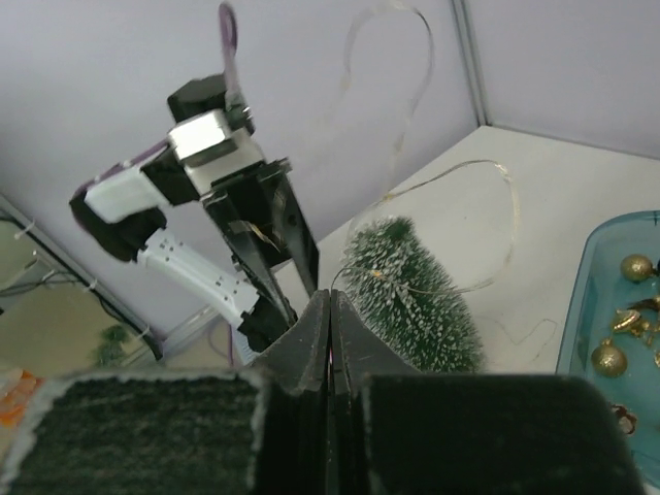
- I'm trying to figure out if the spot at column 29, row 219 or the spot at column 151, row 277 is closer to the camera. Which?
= spot at column 29, row 219
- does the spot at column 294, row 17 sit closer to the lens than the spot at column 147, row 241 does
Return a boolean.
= False
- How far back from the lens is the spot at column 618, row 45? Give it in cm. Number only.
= 70.8
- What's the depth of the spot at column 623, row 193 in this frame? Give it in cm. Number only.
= 71.9
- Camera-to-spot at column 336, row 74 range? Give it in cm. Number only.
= 90.0
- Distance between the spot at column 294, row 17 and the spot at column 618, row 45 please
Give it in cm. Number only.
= 60.5
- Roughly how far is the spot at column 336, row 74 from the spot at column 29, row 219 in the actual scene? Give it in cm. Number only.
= 68.1
